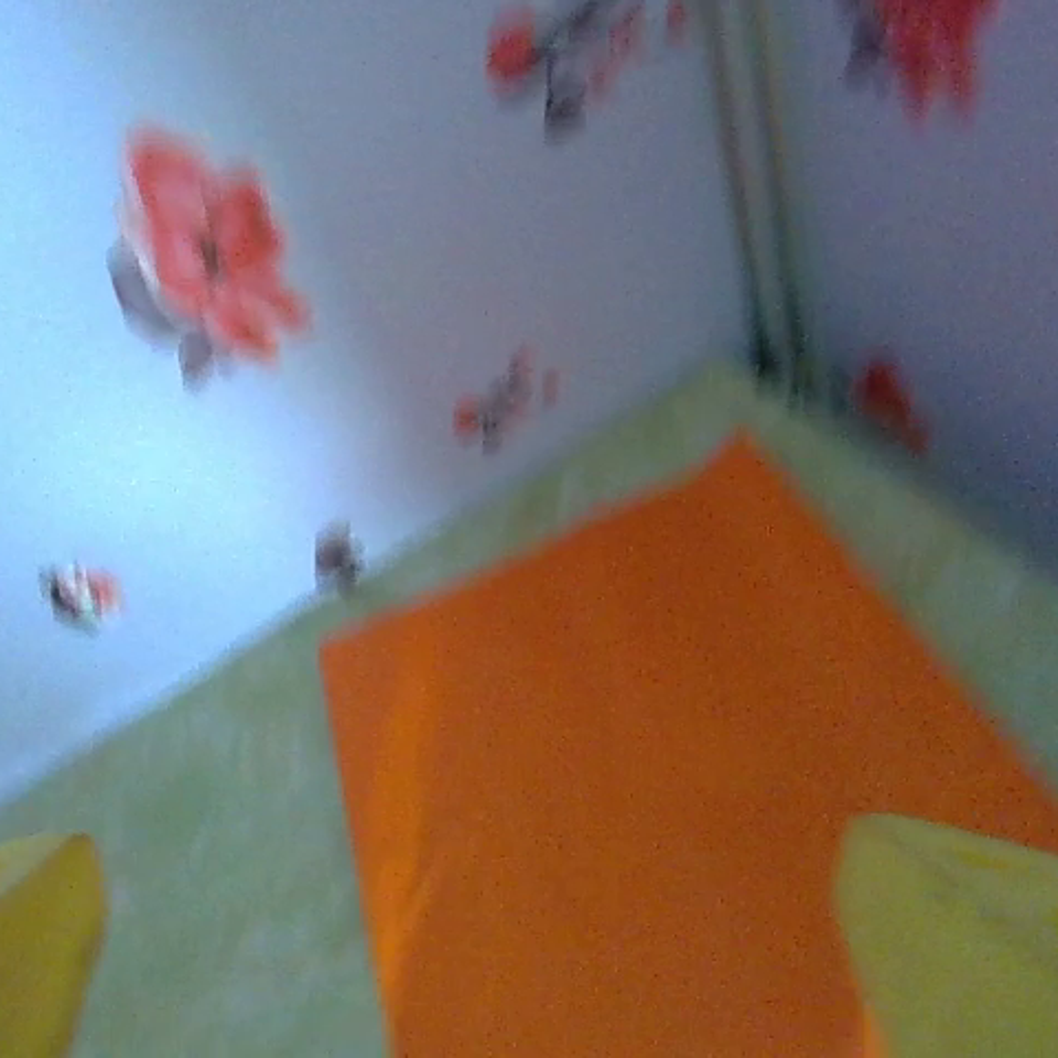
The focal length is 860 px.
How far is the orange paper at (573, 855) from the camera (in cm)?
37.7
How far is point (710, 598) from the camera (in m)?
0.44
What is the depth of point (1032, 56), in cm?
31.2
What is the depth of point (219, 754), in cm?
49.0
